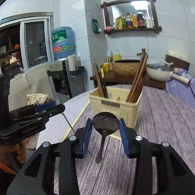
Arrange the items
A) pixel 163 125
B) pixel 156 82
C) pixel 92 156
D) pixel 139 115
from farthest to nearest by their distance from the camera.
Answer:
1. pixel 156 82
2. pixel 139 115
3. pixel 163 125
4. pixel 92 156

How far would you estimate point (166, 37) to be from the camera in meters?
0.696

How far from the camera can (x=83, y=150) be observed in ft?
0.222

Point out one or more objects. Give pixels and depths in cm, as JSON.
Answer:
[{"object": "dark metal spoon", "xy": [106, 123], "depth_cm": 12.3}]

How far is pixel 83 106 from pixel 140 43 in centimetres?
104.8

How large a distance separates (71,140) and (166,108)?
18.37 inches

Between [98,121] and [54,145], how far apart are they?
0.069 m

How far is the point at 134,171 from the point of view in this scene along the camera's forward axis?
0.172 meters

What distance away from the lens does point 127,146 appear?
0.068 meters

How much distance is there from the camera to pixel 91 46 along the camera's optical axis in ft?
3.153

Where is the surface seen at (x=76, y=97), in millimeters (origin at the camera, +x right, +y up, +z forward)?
(-140, -1, 606)

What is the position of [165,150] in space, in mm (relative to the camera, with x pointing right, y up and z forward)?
(53, -42, 49)

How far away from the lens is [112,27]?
93.5cm

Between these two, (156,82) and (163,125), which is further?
(156,82)

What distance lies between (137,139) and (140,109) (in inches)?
14.65

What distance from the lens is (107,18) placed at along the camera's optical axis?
37.17 inches

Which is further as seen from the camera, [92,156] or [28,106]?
[92,156]

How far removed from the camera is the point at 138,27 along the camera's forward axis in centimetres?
77.4
